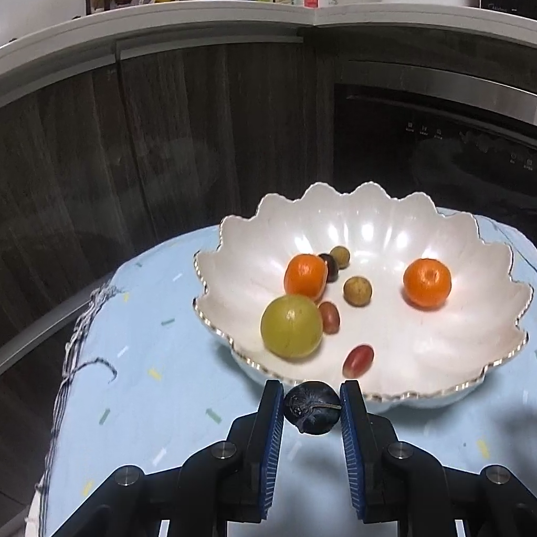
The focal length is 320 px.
Is the statement that the green round fruit seen at (290, 326) outsizes the blueberry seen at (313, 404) in real life untrue?
Options: yes | no
no
Consider two claims. First: the blueberry is farther from the lens than the green round fruit seen at (290, 326). Second: the green round fruit seen at (290, 326) is farther from the lens than the blueberry. Which one is correct, the first claim or the second claim?
Options: the first claim | the second claim
the second claim
Is the claim 'the green round fruit seen at (290, 326) is nearer the camera than the blueberry' false?
Options: no | yes
yes
